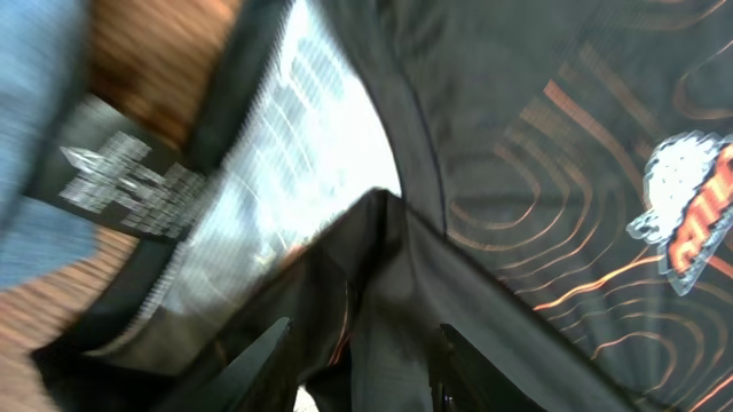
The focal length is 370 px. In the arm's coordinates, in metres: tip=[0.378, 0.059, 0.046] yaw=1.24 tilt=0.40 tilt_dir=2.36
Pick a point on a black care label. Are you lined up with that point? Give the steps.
Black care label: at (116, 177)
Where the gripper would land: (340, 275)
Offset right in the picture ~ -0.064 m
Offset up in the picture ~ 0.041 m
Picture right, in the arm's axes = (cos(yaw), sin(yaw)) = (cos(1.24), sin(1.24)) = (0.325, 0.946)
Picture up, in the arm's axes = (-sin(yaw), cos(yaw)) = (-0.946, 0.325)
Move = offset right * picture right + offset up * picture up = -0.064 * (0.325, 0.946) + 0.041 * (-0.946, 0.325) = (-0.060, -0.047) m
Goal = tip + move = (0.378, 0.059) + (-0.060, -0.047) = (0.318, 0.012) m
Distance to move = sqrt((-0.060)**2 + (-0.047)**2) = 0.076 m
Lined up (within 0.02 m)? 0.076 >= 0.02, so no
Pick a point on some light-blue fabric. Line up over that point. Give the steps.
Light-blue fabric: at (47, 239)
Where the gripper would land: (340, 275)
Offset right in the picture ~ -0.080 m
Offset up in the picture ~ 0.024 m
Picture right, in the arm's axes = (cos(yaw), sin(yaw)) = (cos(1.24), sin(1.24)) = (0.325, 0.946)
Picture up, in the arm's axes = (-sin(yaw), cos(yaw)) = (-0.946, 0.325)
Move = offset right * picture right + offset up * picture up = -0.080 * (0.325, 0.946) + 0.024 * (-0.946, 0.325) = (-0.049, -0.068) m
Goal = tip + move = (0.378, 0.059) + (-0.049, -0.068) = (0.329, -0.009) m
Distance to move = sqrt((-0.049)**2 + (-0.068)**2) = 0.084 m
Already lined up (within 0.02 m)? 0.084 >= 0.02, so no
